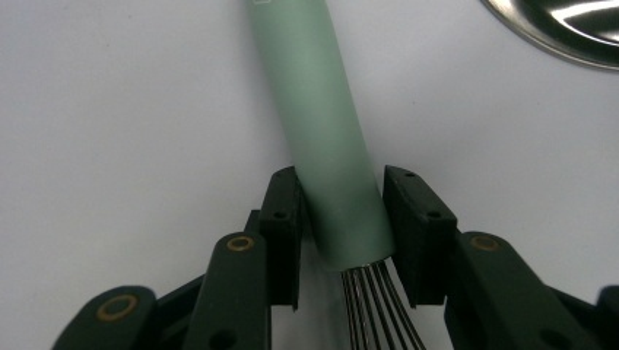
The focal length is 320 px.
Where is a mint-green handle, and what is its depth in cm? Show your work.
Location: (291, 22)
Opposite edges: (287, 138), (357, 118)
Apparent span = sqrt((357 - 287)^2 + (138 - 118)^2) = 73 px
True span ≈ 1.9 cm
Depth = focal length * true span / apparent span = 320 * 1.9 / 73 = 8.3 cm
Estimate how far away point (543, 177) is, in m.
0.12
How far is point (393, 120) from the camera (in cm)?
11.5
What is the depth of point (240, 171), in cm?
11.2
